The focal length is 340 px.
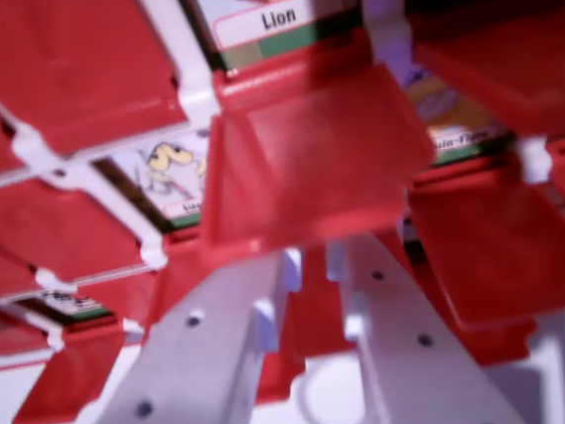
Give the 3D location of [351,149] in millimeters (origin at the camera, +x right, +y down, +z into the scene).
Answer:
(8, -8, 41)

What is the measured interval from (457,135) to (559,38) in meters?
0.04

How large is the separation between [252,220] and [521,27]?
0.140ft

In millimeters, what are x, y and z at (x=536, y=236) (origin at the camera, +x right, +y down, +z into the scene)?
(50, 5, 68)

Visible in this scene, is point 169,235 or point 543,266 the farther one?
point 169,235

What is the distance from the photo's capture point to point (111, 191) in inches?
2.95

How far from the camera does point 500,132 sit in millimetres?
77

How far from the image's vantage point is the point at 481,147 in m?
0.08

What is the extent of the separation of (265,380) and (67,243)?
64mm

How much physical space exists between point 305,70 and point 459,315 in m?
0.05

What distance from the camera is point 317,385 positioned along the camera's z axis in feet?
0.47

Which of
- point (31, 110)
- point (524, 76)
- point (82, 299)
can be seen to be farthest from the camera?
point (82, 299)

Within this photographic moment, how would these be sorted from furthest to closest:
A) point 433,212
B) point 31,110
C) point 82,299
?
point 82,299 > point 433,212 > point 31,110

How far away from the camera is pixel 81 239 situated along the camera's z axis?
83 mm

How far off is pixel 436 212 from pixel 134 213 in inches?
2.74

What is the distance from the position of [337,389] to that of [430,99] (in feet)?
0.39

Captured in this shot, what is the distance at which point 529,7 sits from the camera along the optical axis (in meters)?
0.04

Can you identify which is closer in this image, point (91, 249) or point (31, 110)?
point (31, 110)

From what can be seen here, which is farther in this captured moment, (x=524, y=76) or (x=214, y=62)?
(x=214, y=62)

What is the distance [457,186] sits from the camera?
3.14 inches

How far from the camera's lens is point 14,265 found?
0.09 m

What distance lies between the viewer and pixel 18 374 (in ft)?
0.52

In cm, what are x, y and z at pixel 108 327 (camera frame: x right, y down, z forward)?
(-6.3, 4.2, 12.8)
